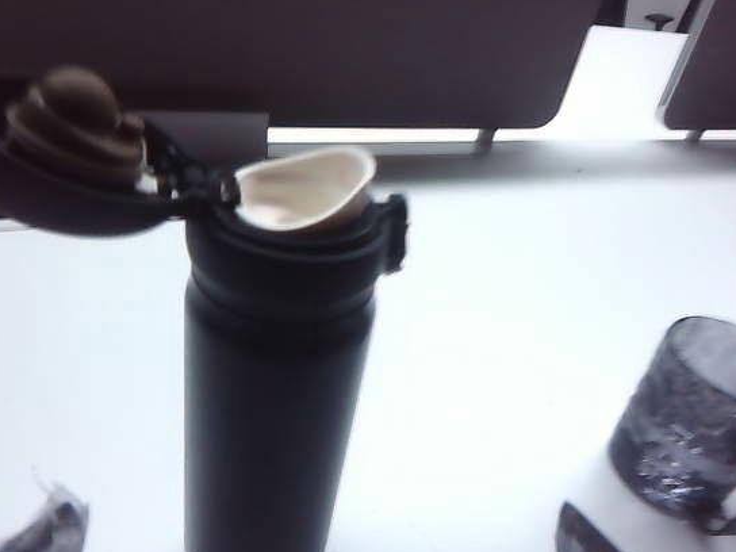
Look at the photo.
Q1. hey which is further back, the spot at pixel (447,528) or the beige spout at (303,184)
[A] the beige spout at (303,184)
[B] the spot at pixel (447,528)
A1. B

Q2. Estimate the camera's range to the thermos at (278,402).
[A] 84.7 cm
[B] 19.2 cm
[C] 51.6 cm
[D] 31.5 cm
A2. B

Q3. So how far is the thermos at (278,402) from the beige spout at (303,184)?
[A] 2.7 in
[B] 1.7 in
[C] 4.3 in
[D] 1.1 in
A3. A

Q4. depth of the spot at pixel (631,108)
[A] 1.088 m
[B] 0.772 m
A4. A

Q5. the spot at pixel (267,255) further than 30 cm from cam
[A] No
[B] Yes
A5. A

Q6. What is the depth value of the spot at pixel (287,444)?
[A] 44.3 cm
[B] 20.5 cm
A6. B

